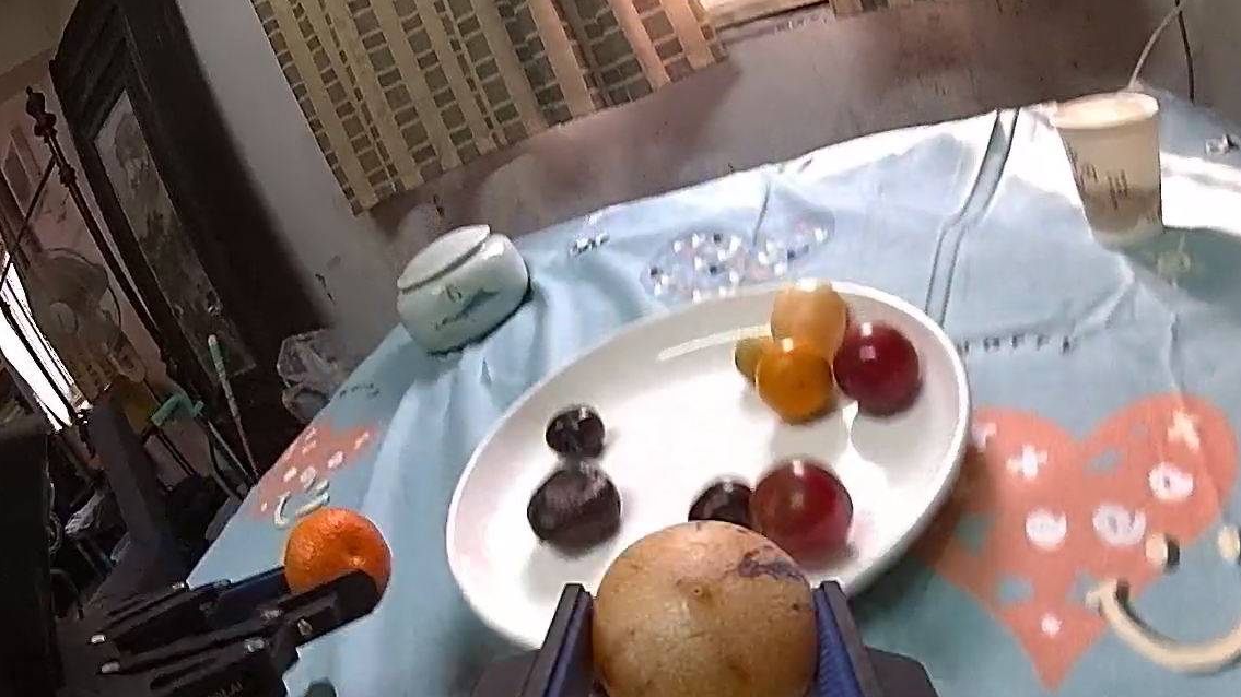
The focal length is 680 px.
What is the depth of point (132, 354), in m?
1.67
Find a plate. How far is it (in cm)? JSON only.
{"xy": [681, 415], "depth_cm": 37.4}
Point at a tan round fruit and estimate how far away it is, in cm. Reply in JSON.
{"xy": [705, 627], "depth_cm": 10.1}
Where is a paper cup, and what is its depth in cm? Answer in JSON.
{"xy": [1107, 129], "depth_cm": 30.4}
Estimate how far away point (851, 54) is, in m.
0.96
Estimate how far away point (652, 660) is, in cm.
10.2
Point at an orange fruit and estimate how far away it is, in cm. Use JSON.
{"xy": [335, 544], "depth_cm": 21.9}
